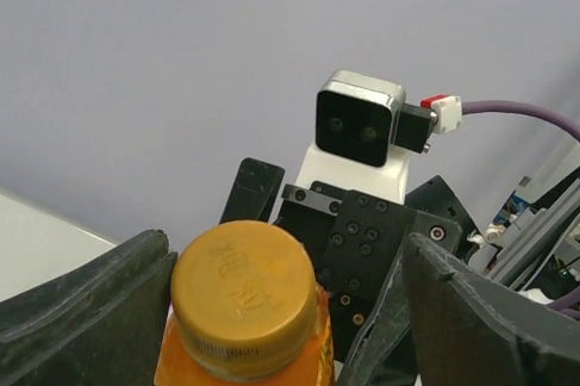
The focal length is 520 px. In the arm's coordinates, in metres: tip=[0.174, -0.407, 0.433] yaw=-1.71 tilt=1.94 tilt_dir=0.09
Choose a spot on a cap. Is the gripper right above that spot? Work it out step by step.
Cap: at (243, 276)
Going straight down, the gripper lands: below the image
Error right in the image ≈ -0.009 m
Error up in the image ≈ -0.016 m, after correcting for the viewing angle (in raw pixels, the point is above the landing spot)
Image right, in the arm's axes = (cos(yaw), sin(yaw)) = (cos(-1.71), sin(-1.71)) = (-0.139, -0.990)
Image up, in the arm's axes = (-sin(yaw), cos(yaw)) = (0.990, -0.139)
Move = error right × image right + error up × image up = -0.009 × (-0.139, -0.990) + (-0.016) × (0.990, -0.139) = (-0.015, 0.011) m
Goal = tip + move = (0.174, -0.407) + (-0.015, 0.011) = (0.159, -0.396) m
Distance to move = √((-0.015)² + 0.011²) = 0.019 m
Lined up (within 0.02 m)? 0.019 < 0.02, so yes
